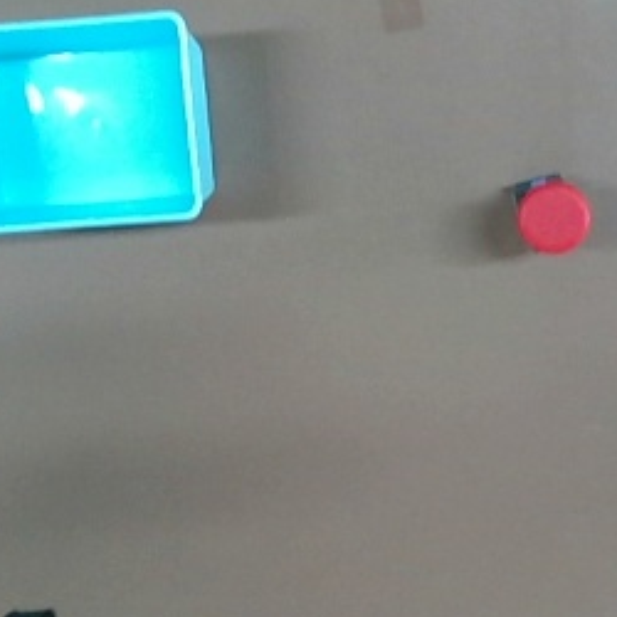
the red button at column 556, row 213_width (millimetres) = 38
